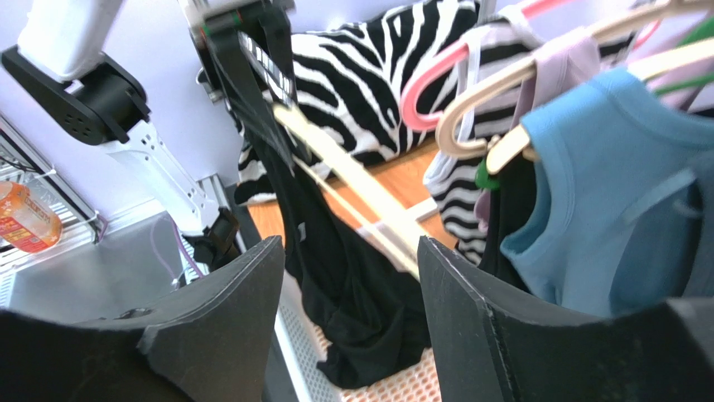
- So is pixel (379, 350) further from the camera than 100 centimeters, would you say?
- no
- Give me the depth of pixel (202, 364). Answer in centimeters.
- 6.9 centimeters
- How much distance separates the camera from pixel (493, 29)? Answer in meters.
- 0.331 meters
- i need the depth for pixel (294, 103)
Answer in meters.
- 0.301 meters
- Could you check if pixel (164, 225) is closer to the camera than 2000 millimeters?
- yes
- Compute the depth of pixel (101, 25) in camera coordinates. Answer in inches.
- 14.3 inches
